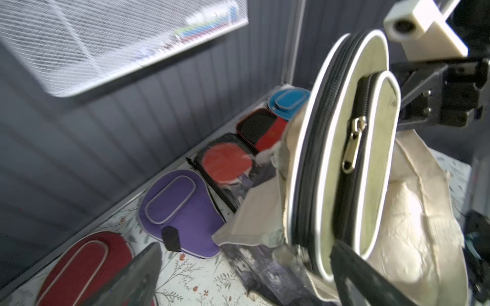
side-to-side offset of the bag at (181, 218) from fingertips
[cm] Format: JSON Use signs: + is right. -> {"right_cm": -17.6}
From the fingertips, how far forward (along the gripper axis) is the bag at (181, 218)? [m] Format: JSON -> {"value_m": 0.285}
